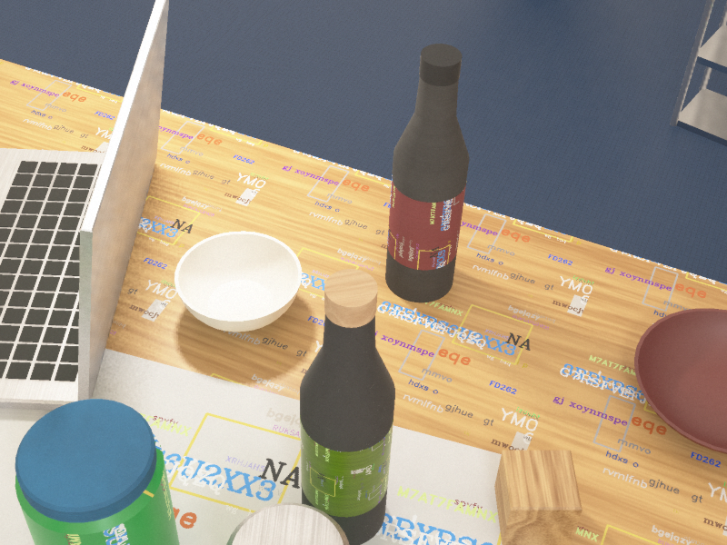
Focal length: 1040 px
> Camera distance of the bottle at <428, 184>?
About 800 millimeters
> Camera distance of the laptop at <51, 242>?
About 914 millimeters
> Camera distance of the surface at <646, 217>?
About 2346 millimeters
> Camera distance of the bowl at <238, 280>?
About 900 millimeters
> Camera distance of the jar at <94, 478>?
About 600 millimeters
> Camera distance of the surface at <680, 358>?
About 850 millimeters
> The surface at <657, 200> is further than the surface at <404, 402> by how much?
About 1573 millimeters
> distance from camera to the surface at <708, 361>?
About 851 millimeters
